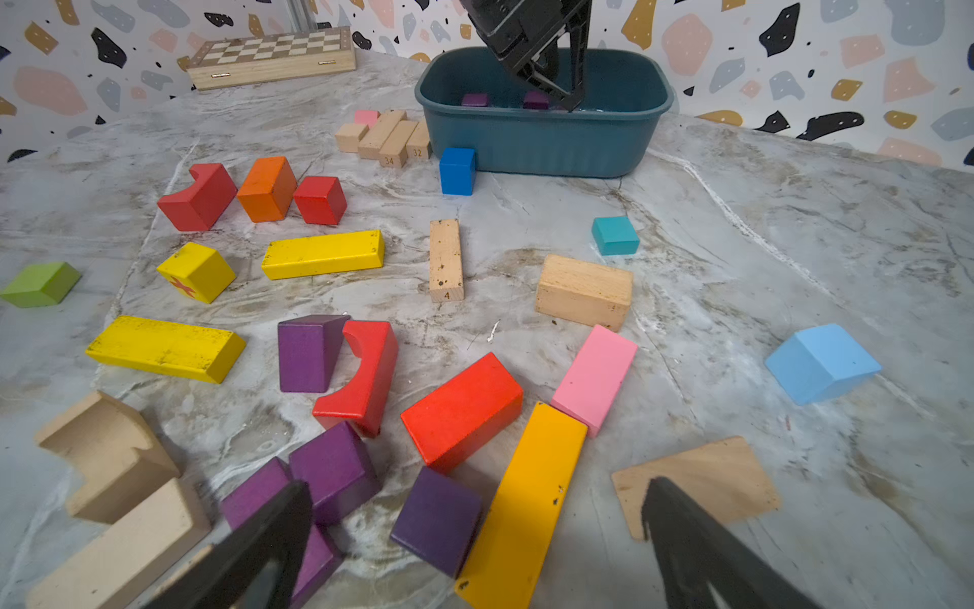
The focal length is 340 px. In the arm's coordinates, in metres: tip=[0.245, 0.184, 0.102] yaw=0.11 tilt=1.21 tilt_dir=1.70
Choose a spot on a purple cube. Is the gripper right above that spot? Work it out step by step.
Purple cube: at (434, 527)
Going straight down, the gripper lands at: (488, 549)
Offset right in the image ≈ -0.023 m
Offset up in the image ≈ 0.006 m
Image right, in the arm's axes = (cos(yaw), sin(yaw)) = (cos(0.11), sin(0.11)) = (0.994, 0.110)
Image up, in the arm's axes = (-sin(yaw), cos(yaw)) = (-0.110, 0.994)
Move = offset right * image right + offset up * image up = -0.023 * (0.994, 0.110) + 0.006 * (-0.110, 0.994) = (-0.024, 0.003) m
New position = tip + move = (0.245, 0.184) + (-0.024, 0.003) = (0.221, 0.187) m
Distance to move = sqrt((-0.024)^2 + 0.003^2) = 0.024 m
Lined up (within 0.02 m)? 0.024 >= 0.02, so no
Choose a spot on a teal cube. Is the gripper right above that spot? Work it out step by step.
Teal cube: at (617, 239)
Going straight down, the gripper lands at: (488, 549)
Offset right in the image ≈ 0.104 m
Offset up in the image ≈ 0.192 m
Image right, in the arm's axes = (cos(yaw), sin(yaw)) = (cos(0.11), sin(0.11)) = (0.994, 0.110)
Image up, in the arm's axes = (-sin(yaw), cos(yaw)) = (-0.110, 0.994)
Move = offset right * image right + offset up * image up = 0.104 * (0.994, 0.110) + 0.192 * (-0.110, 0.994) = (0.082, 0.202) m
New position = tip + move = (0.245, 0.184) + (0.082, 0.202) = (0.327, 0.386) m
Distance to move = sqrt(0.082^2 + 0.202^2) = 0.218 m
Lined up (within 0.02 m)? 0.218 >= 0.02, so no
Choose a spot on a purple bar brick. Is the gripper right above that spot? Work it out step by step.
Purple bar brick: at (258, 489)
Going straight down, the gripper lands at: (488, 549)
Offset right in the image ≈ -0.113 m
Offset up in the image ≈ 0.023 m
Image right, in the arm's axes = (cos(yaw), sin(yaw)) = (cos(0.11), sin(0.11)) = (0.994, 0.110)
Image up, in the arm's axes = (-sin(yaw), cos(yaw)) = (-0.110, 0.994)
Move = offset right * image right + offset up * image up = -0.113 * (0.994, 0.110) + 0.023 * (-0.110, 0.994) = (-0.115, 0.010) m
New position = tip + move = (0.245, 0.184) + (-0.115, 0.010) = (0.130, 0.194) m
Distance to move = sqrt((-0.115)^2 + 0.010^2) = 0.115 m
Lined up (within 0.02 m)? 0.115 >= 0.02, so no
